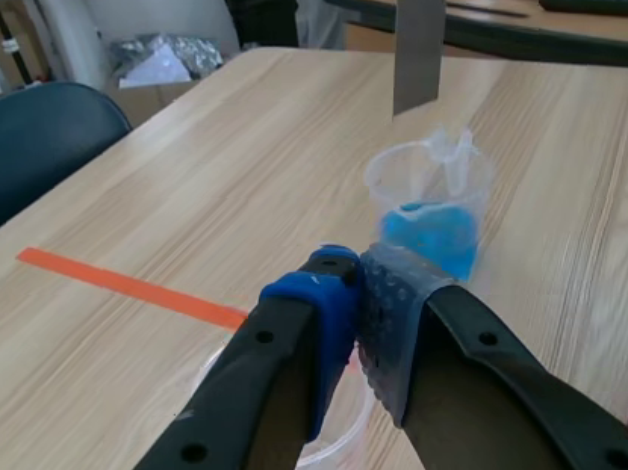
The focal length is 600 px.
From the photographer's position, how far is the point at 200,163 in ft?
2.225

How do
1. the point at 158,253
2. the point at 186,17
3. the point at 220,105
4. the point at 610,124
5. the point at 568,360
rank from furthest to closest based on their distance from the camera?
the point at 186,17 > the point at 220,105 > the point at 610,124 > the point at 158,253 > the point at 568,360

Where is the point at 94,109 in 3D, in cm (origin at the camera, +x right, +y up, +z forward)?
(-27.8, 15.8, 75.9)

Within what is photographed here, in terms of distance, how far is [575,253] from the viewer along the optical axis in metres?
0.481

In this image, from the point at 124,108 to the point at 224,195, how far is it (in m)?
1.888

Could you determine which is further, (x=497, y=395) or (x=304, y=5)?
(x=304, y=5)

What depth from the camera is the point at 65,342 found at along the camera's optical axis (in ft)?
1.525

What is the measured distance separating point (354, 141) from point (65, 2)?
79.70 inches

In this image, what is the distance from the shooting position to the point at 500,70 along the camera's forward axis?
2.579ft

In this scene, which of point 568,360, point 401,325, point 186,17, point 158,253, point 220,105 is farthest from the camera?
point 186,17

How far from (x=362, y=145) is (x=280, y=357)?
0.611 meters

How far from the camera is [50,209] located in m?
0.636

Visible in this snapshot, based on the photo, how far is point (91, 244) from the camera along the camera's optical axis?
0.574 m

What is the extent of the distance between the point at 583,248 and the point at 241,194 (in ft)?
1.065

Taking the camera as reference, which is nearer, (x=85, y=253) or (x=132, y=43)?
(x=85, y=253)

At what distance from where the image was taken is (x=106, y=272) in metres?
0.532

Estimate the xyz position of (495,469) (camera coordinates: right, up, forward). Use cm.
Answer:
(2.0, -2.6, 6.3)

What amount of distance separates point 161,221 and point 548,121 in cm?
42.6

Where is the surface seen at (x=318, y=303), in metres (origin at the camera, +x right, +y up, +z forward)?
(0.001, -0.009, 0.081)

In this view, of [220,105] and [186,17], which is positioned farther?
[186,17]

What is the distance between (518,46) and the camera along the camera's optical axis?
86.1cm

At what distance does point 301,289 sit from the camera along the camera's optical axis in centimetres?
8.2
